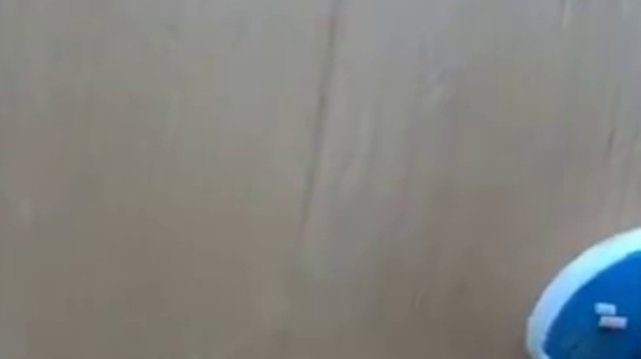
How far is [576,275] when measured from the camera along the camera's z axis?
9.2 centimetres

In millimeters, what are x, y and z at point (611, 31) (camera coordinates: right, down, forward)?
(38, -20, 98)

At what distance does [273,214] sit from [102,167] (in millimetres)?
23

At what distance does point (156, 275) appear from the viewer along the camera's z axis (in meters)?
0.108

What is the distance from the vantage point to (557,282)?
0.095m

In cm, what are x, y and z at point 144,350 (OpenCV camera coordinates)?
(-2.3, 2.4, 10.9)

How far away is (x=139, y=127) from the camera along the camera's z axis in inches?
4.22

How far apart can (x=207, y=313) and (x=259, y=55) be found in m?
0.035

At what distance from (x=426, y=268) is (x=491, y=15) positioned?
0.035 metres

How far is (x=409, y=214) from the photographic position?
103 mm

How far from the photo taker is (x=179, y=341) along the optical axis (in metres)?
0.109

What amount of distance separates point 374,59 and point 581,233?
36mm

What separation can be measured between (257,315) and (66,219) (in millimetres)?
28

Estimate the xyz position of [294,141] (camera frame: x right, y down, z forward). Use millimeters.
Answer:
(-3, -5, 104)

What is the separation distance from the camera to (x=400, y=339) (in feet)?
0.343

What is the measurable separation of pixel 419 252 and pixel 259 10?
37 millimetres

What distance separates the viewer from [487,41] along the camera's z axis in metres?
0.100

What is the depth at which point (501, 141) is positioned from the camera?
0.330 ft
